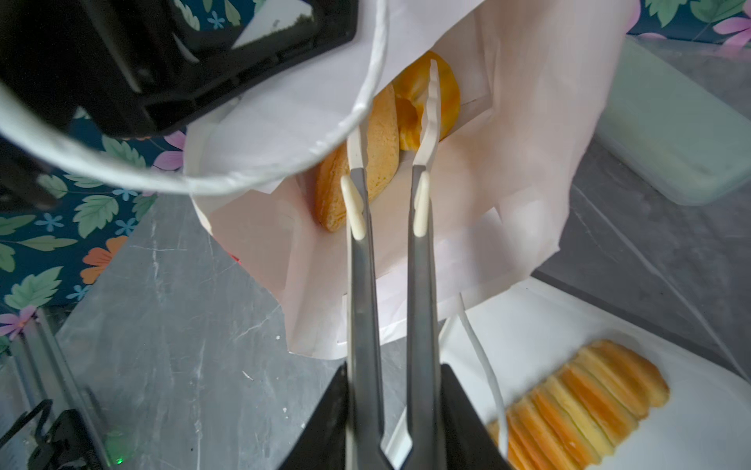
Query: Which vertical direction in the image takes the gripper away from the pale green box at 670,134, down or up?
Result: Down
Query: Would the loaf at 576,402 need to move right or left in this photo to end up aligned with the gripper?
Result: Left
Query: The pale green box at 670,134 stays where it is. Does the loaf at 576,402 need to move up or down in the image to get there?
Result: Up
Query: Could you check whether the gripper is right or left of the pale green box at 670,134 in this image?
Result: Left
